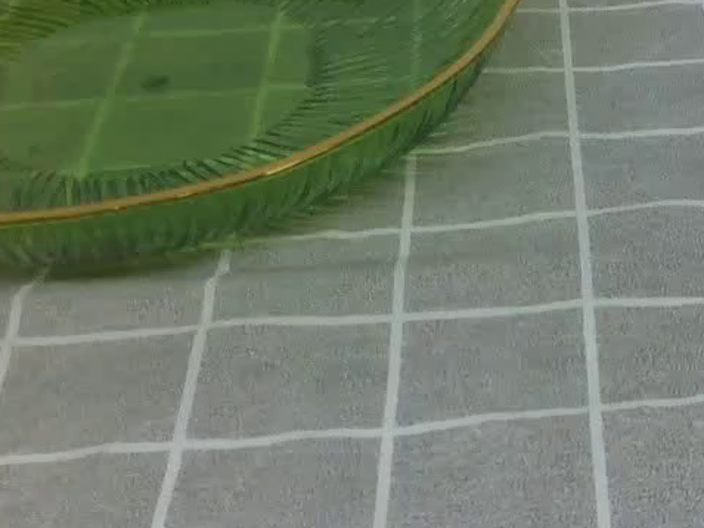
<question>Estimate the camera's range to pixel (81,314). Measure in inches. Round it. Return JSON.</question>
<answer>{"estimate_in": 14}</answer>
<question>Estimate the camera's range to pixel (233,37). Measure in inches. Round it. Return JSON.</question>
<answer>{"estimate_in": 18}</answer>
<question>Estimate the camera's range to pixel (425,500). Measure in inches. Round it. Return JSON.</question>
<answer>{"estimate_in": 11}</answer>
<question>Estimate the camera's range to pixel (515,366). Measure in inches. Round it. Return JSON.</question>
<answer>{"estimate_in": 13}</answer>
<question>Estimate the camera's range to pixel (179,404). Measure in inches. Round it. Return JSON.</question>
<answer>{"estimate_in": 13}</answer>
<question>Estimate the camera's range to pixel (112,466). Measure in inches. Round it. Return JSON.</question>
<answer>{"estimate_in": 13}</answer>
